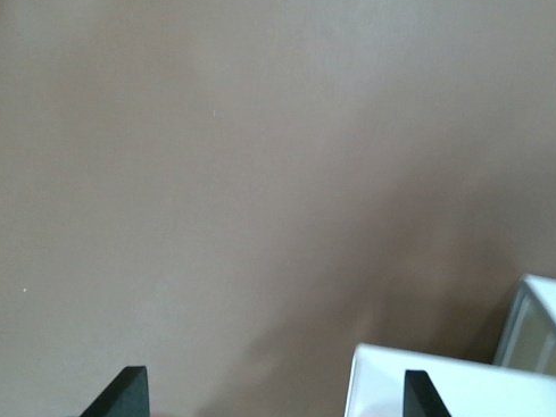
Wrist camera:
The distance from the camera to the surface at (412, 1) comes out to 364 millimetres.
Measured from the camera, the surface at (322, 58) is 393 millimetres away.
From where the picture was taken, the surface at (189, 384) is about 530 millimetres away.
